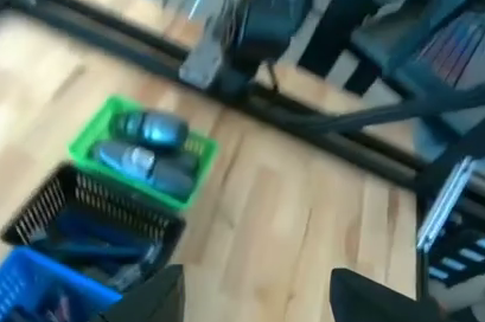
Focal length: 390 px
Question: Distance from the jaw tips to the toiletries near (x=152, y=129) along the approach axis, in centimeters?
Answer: around 35.2 centimeters

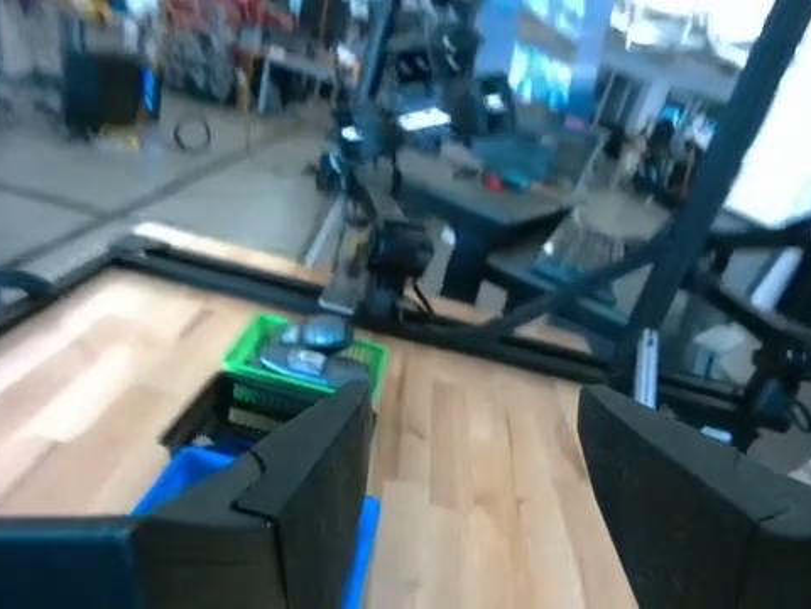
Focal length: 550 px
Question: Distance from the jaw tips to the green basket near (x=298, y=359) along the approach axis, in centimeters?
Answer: around 37.3 centimeters

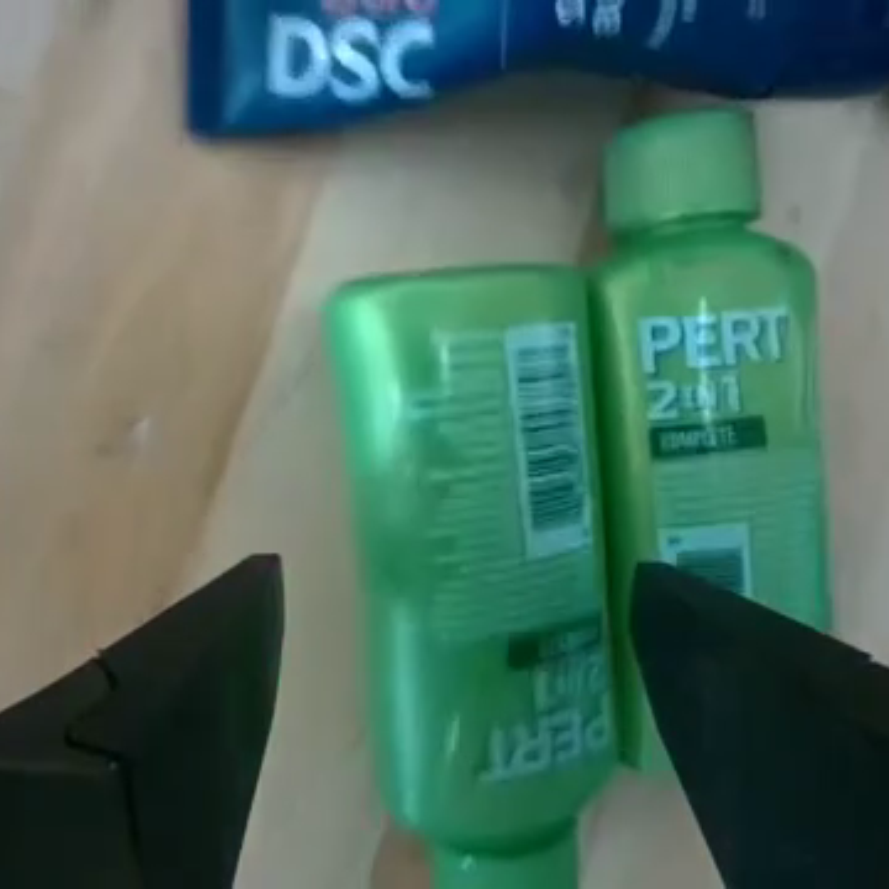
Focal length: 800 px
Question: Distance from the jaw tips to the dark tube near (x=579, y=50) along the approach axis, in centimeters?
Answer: around 2.0 centimeters

